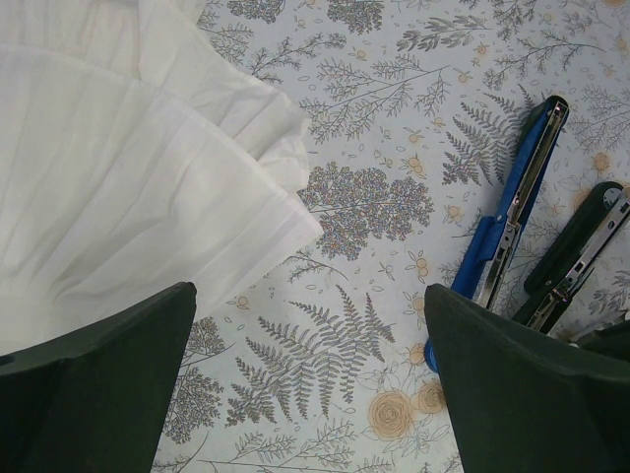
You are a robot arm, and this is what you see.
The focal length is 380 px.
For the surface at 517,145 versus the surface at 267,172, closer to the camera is the surface at 267,172.
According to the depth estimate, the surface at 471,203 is 37 centimetres from the camera.
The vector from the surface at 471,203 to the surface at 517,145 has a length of 8 centimetres.
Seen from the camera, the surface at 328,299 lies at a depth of 33 centimetres.
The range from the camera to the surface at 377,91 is 37 centimetres.
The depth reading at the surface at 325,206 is 34 centimetres.
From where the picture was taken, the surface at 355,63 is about 37 centimetres away.
